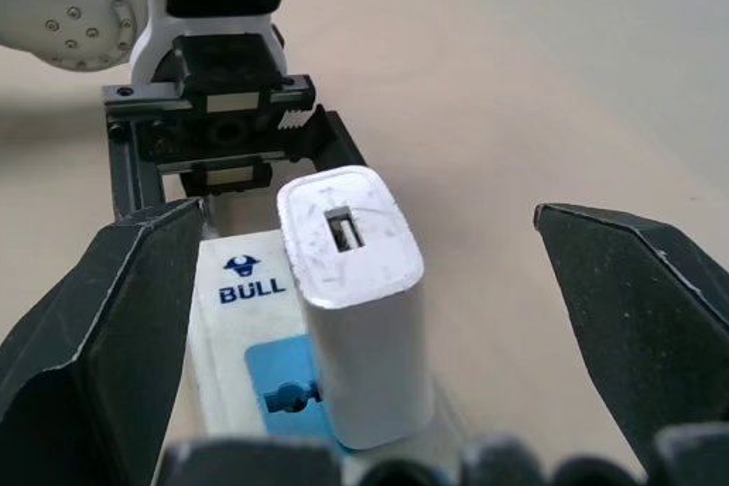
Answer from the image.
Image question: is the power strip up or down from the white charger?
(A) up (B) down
B

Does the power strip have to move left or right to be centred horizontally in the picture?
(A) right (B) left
A

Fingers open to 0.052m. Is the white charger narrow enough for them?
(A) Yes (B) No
A

